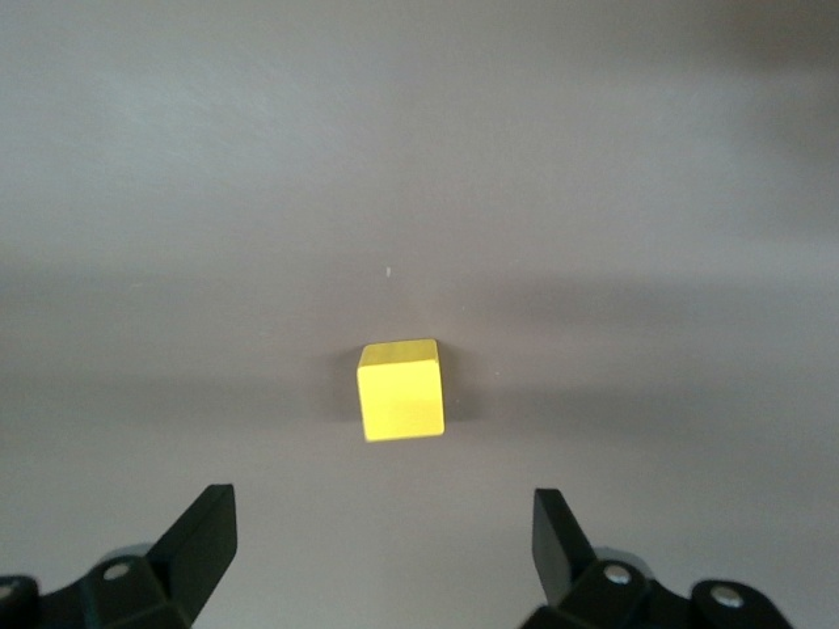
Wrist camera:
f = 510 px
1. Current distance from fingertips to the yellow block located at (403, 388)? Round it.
15 cm
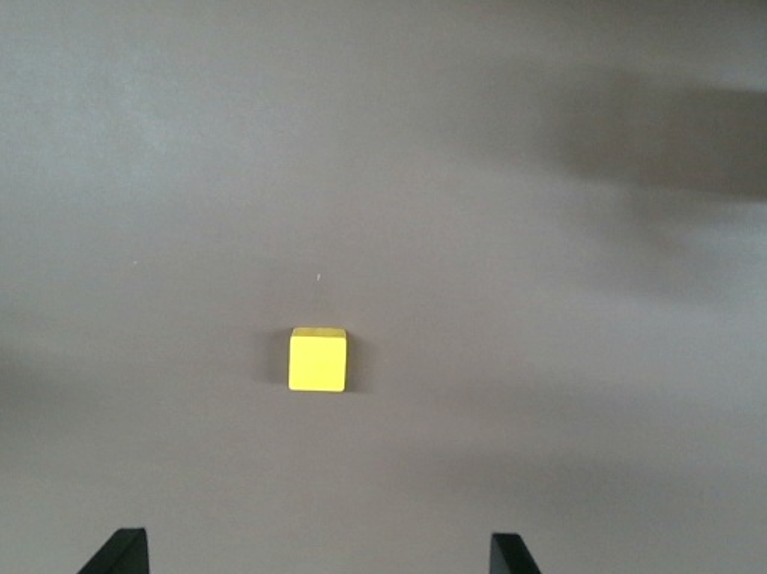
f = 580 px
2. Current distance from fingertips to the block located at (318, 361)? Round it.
36 cm
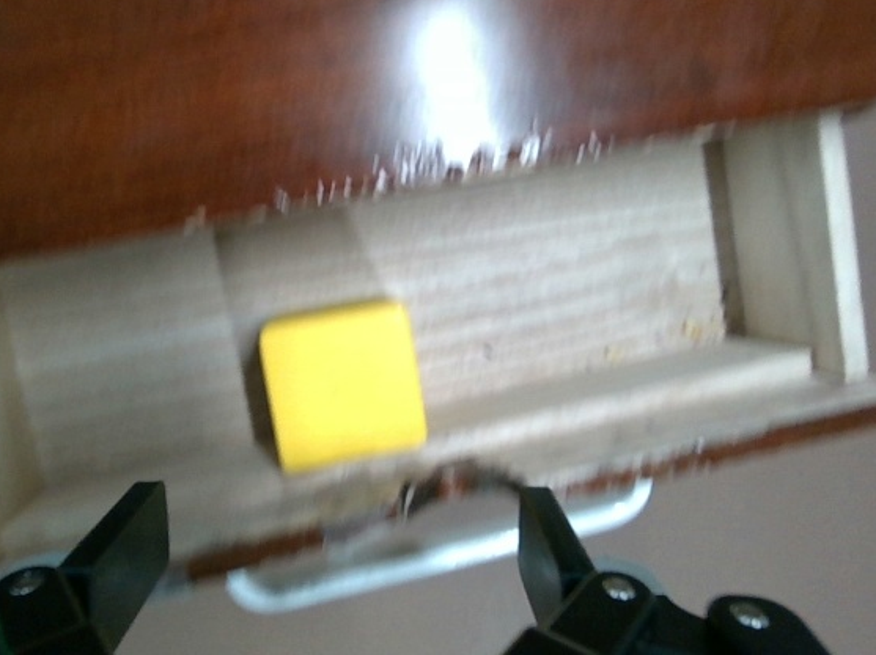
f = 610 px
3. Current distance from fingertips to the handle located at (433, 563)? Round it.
8 cm
